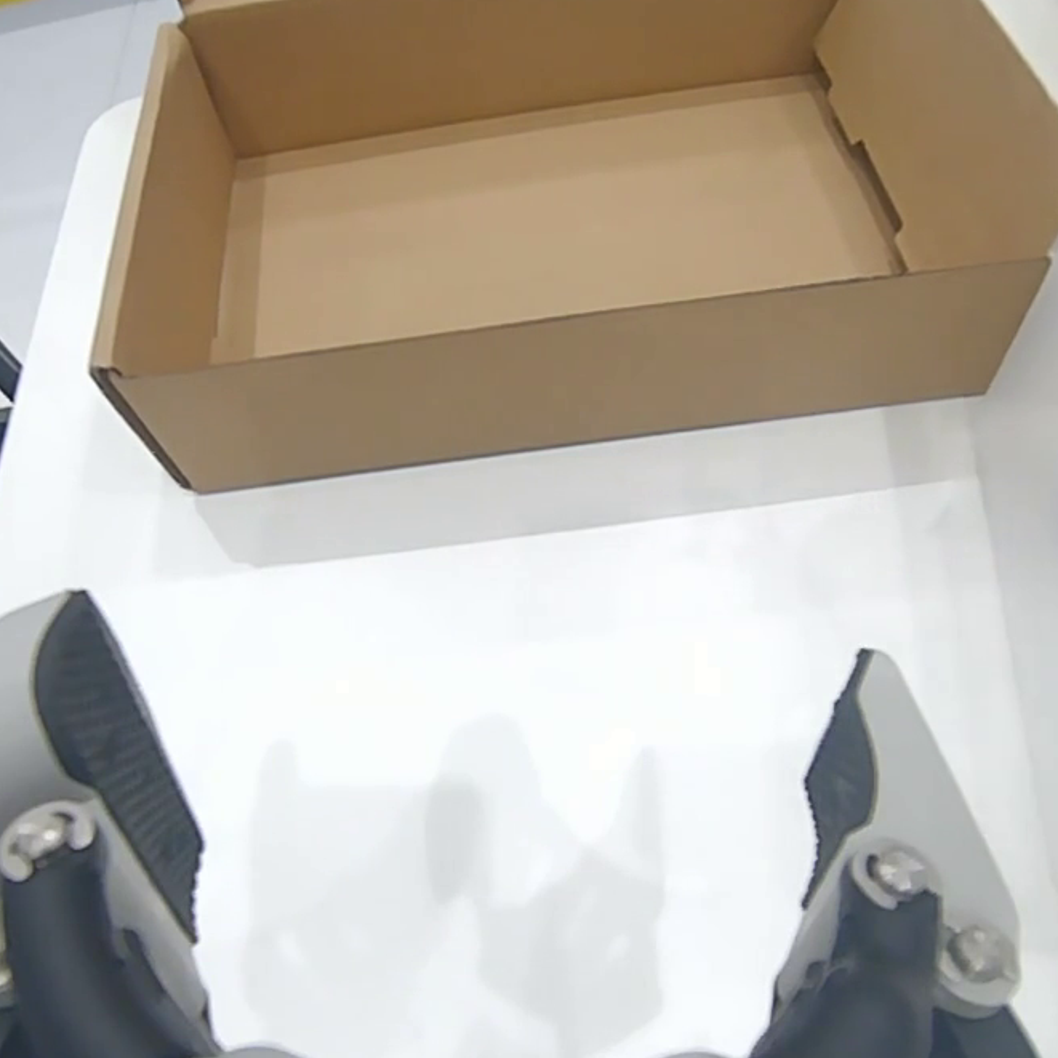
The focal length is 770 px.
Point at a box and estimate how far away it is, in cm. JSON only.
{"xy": [554, 108], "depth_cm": 35.9}
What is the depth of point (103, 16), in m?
1.316
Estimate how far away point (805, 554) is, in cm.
25.3
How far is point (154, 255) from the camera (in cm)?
26.7
